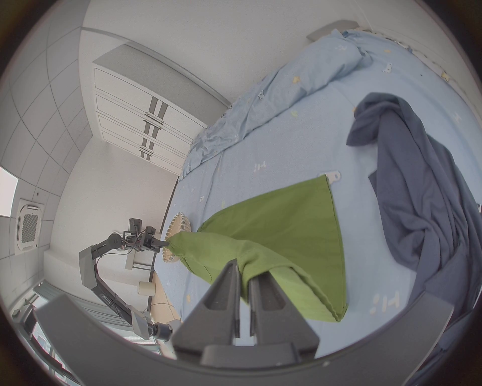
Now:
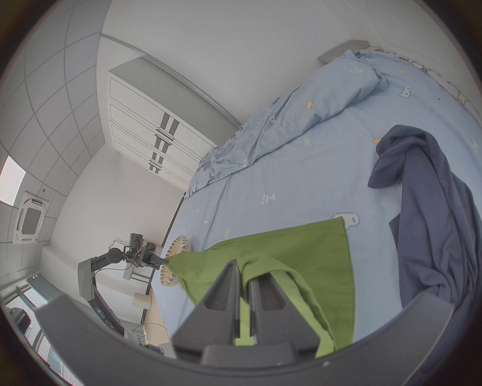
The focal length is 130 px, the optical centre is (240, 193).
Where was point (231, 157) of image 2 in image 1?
[223, 134]
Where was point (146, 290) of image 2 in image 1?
[149, 277]
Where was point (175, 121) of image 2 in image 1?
[163, 104]
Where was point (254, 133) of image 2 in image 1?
[244, 109]
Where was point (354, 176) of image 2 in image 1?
[336, 140]
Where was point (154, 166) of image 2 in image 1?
[145, 152]
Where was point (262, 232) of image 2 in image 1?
[255, 196]
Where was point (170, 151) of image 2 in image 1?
[161, 136]
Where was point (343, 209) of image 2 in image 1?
[327, 168]
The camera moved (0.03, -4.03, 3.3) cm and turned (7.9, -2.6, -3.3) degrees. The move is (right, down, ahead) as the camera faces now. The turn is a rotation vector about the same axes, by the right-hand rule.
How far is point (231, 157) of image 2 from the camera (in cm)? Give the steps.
Match in image 1: (223, 134)
Lens distortion: small
With the camera's turn undone = (223, 134) rotated by (-7.9, 2.6, 3.3) degrees = (232, 154)
Shift in y = 154 − 157 = -3 px, too small to triangulate
Estimated depth ≈ 70.3 cm
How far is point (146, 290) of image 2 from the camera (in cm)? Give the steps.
Match in image 1: (149, 277)
Lens distortion: too large to triangulate
Estimated depth ≈ 244.4 cm
